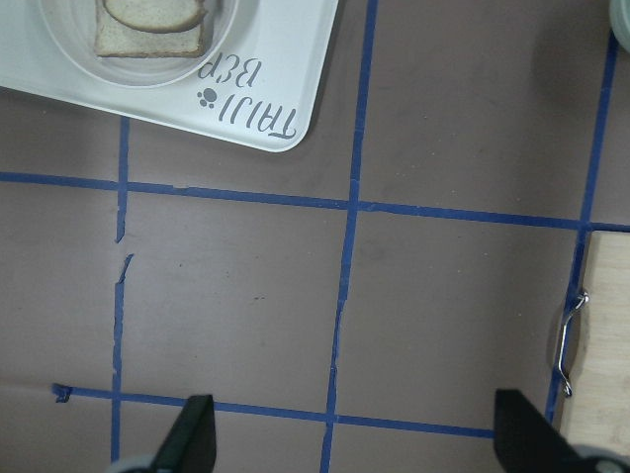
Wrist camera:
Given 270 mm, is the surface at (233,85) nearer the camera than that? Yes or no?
no
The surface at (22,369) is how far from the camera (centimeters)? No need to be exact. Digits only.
52
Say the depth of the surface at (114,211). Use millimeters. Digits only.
490
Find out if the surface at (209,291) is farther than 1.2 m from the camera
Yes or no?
no
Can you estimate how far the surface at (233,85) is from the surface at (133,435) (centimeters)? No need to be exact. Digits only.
41
